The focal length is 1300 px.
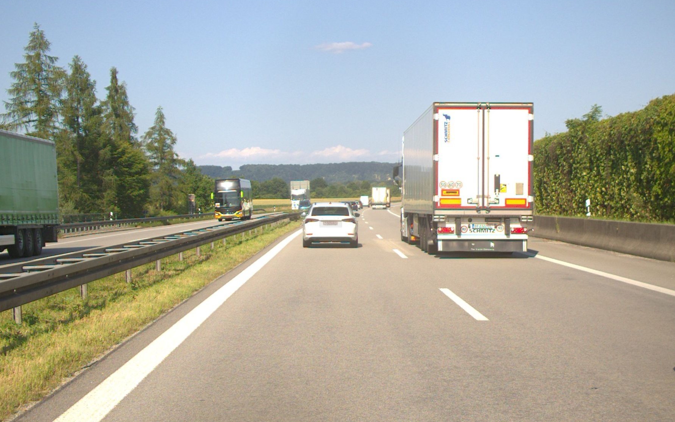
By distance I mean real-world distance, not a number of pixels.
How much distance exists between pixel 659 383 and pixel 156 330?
6.25 m

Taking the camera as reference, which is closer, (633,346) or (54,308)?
(633,346)

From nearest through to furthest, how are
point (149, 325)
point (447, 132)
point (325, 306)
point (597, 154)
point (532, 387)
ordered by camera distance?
point (532, 387) → point (149, 325) → point (325, 306) → point (447, 132) → point (597, 154)

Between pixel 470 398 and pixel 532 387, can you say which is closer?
pixel 470 398

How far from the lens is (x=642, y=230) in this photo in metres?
36.9

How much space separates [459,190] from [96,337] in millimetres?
20246

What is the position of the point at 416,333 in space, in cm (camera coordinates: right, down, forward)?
(89, 138, 1473)

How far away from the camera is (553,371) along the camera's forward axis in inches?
456

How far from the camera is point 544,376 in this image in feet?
36.8

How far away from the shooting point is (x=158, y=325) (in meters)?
15.6

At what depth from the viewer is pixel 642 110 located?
45046mm

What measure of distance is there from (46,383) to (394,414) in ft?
9.69

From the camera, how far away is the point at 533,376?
1120 centimetres

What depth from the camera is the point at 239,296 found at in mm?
20164

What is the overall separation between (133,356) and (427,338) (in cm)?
335

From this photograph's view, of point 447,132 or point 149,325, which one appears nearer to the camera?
point 149,325

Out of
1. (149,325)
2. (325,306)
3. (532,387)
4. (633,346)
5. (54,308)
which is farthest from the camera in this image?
(325,306)

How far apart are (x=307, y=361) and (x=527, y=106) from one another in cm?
2169

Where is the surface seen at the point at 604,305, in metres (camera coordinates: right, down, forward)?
(3.82, 1.35, 18.62)

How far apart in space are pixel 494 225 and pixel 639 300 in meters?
13.7

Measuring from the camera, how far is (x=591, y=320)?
16446 millimetres

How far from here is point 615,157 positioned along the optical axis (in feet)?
157

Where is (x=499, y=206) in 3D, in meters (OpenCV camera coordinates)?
(4.10, -0.10, 32.86)
